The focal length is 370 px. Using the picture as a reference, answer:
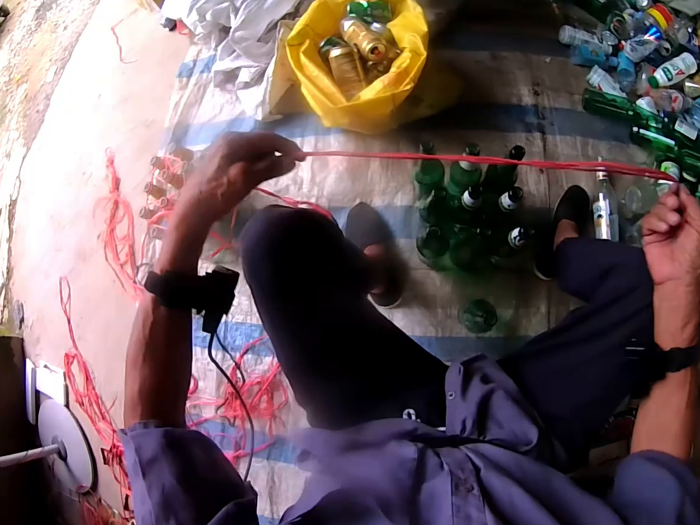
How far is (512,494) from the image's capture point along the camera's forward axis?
0.25 m

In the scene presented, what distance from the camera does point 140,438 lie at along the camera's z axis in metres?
0.27

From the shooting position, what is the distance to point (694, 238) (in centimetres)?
25.5

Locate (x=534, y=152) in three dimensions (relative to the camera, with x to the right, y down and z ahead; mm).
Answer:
(480, -284, 844)

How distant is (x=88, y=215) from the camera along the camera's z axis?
114.0 cm

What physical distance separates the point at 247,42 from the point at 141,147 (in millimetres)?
563

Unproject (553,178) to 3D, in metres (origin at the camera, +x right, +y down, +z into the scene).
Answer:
(0.524, -0.213, 0.829)

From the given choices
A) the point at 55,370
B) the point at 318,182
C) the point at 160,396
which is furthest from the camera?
the point at 55,370

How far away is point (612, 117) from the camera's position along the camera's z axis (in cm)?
81.8

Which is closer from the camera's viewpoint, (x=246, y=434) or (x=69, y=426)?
(x=246, y=434)

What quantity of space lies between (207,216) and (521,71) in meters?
0.96

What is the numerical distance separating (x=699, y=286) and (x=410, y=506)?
360 millimetres

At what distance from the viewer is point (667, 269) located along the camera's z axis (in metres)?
0.29

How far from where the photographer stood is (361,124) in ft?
2.54

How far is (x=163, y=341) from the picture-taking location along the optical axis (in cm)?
31.8

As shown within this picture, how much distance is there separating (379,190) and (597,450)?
82.0cm

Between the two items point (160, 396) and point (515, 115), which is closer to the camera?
point (160, 396)

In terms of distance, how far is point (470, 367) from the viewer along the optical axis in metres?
0.46

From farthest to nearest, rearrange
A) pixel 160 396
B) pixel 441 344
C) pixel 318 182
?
pixel 318 182 > pixel 441 344 > pixel 160 396

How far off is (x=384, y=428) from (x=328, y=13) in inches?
36.01

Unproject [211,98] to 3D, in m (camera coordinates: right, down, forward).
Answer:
(-0.469, -0.541, 1.082)

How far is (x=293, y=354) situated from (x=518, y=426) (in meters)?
0.30
